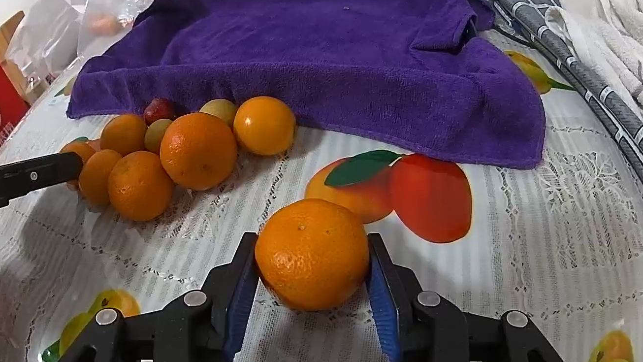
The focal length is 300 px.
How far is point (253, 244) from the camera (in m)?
0.106
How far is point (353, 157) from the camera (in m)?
0.161
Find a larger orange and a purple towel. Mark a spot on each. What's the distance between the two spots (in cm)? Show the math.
Larger orange: pixel (312, 247), depth ~ 9.4 cm
Purple towel: pixel (380, 56), depth ~ 21.2 cm
Difference across the image ~ 11.8 cm
Depth difference = 21.2 - 9.4 = 11.8 cm
Total distance = sqrt(difference across the image**2 + depth difference**2) = sqrt(11.8**2 + 11.8**2) = 16.7 cm
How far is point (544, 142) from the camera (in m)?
0.149
